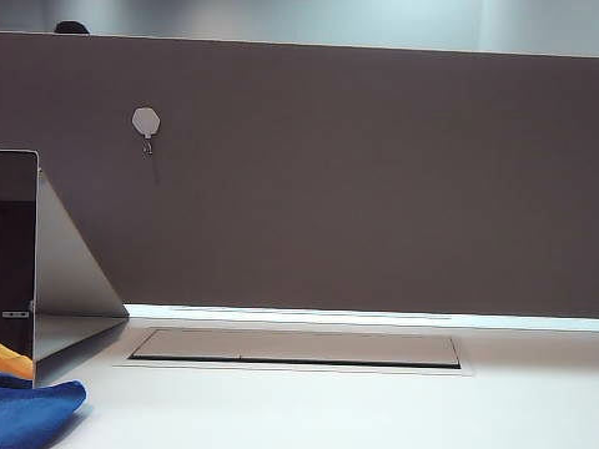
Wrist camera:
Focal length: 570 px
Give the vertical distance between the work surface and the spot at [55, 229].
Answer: Its height is 0.144 m.
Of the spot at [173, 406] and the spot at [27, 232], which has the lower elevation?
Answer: The spot at [173, 406] is lower.
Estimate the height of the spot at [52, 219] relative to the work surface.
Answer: It's 0.155 m up.
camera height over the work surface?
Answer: It's 0.264 m up.
